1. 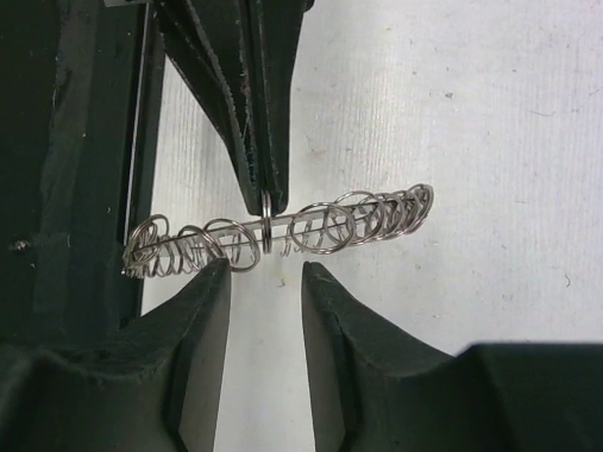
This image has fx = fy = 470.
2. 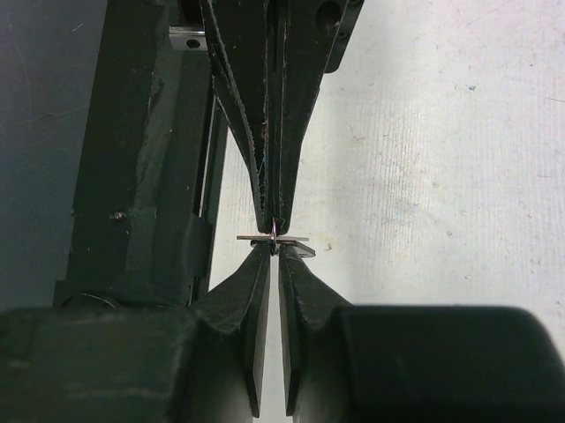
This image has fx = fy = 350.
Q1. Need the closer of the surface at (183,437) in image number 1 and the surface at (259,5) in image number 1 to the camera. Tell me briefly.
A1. The nearer one is the surface at (183,437) in image number 1.

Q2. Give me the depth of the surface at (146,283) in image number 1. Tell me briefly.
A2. That's 0.357 metres.

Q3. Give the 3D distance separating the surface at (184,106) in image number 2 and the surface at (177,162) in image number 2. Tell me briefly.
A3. They're about 0.059 metres apart.

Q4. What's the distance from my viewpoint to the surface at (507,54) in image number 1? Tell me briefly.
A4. The camera is 0.359 metres from the surface at (507,54) in image number 1.

